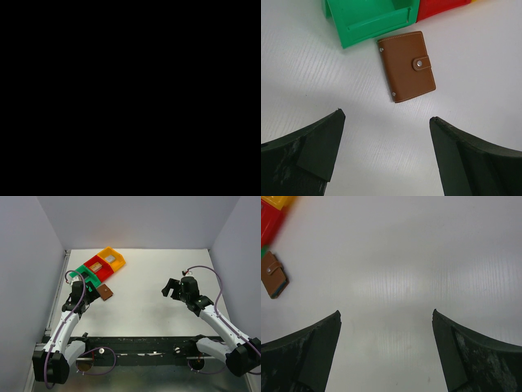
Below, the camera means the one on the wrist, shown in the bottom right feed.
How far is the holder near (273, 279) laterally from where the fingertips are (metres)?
left 0.299
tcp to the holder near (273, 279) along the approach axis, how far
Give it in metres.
0.213
